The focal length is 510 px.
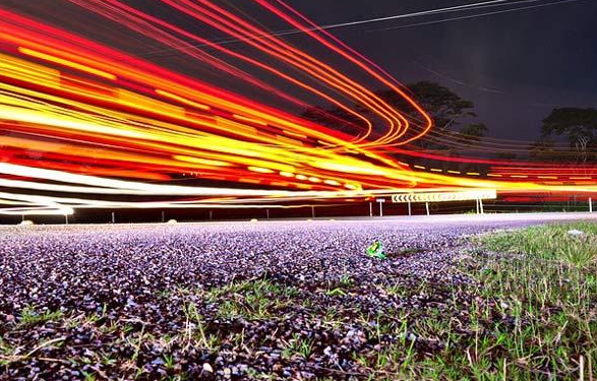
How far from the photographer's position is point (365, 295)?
4.61m

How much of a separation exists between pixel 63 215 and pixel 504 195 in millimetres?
25573

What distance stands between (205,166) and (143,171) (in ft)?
7.87

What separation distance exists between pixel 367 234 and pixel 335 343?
7.63m

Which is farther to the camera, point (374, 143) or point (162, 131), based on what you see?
point (374, 143)

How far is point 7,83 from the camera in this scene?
13.3m

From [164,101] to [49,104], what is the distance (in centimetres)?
323

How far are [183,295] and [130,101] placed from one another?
40.1 feet

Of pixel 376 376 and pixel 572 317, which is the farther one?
pixel 572 317

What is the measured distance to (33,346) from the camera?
317 centimetres

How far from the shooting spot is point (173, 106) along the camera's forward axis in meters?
16.2

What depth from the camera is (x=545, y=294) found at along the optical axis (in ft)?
15.0

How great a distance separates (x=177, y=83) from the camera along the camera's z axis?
15829mm

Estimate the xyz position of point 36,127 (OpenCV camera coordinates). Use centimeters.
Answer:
(-792, -192, 1546)

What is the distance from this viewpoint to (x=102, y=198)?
22.8 meters

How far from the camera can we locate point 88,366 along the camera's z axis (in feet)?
9.55

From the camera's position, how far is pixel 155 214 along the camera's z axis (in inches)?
945

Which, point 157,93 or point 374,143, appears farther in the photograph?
point 374,143

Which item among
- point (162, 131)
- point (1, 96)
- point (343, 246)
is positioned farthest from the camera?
point (162, 131)

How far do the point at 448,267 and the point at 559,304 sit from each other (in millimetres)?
1789

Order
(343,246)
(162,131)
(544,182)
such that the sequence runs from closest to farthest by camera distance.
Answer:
1. (343,246)
2. (162,131)
3. (544,182)

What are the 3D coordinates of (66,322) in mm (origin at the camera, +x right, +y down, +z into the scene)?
(-1628, 925, 3663)

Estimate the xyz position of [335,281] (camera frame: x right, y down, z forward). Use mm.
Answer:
(374, 920, 5200)
